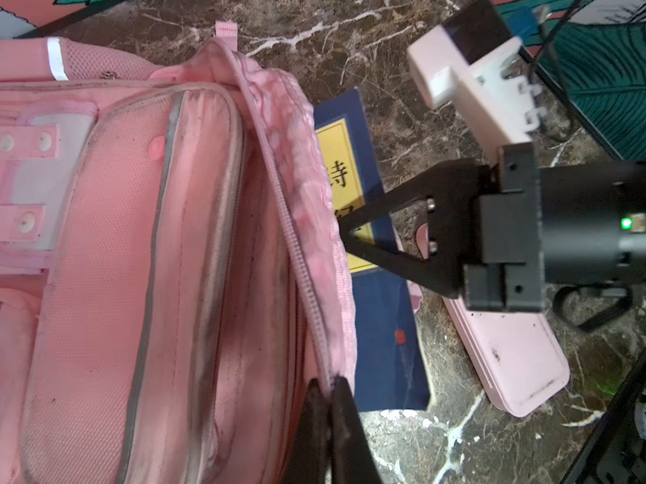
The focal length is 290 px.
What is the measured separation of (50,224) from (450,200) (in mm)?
275

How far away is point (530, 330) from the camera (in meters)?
0.314

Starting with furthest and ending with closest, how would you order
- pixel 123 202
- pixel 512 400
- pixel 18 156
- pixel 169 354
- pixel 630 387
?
pixel 630 387 > pixel 512 400 > pixel 18 156 > pixel 123 202 > pixel 169 354

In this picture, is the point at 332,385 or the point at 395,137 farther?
the point at 395,137

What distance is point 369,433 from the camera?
0.993 ft

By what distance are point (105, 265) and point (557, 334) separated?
17.86 inches

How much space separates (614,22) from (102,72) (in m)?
0.622

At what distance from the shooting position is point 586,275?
132 mm

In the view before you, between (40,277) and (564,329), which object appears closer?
(40,277)

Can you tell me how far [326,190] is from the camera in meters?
0.115

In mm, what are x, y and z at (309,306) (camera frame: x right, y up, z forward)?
(-4, -18, 90)

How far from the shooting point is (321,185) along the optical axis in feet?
0.375

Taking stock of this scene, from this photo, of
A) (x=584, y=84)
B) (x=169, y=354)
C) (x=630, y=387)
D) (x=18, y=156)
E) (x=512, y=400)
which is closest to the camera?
(x=169, y=354)

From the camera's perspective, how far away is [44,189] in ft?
0.734

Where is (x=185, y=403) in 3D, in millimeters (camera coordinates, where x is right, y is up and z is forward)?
(-61, -67, 136)

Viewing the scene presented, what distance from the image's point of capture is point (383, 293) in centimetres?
17.9

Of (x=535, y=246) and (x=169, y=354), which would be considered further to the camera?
(x=169, y=354)

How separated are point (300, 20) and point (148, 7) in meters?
0.186

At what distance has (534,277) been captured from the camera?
11.7 centimetres

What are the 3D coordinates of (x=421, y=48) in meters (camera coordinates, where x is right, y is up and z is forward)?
(0.055, 0.101, 0.156)

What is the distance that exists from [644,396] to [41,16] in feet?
2.680

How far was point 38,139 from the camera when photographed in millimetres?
228
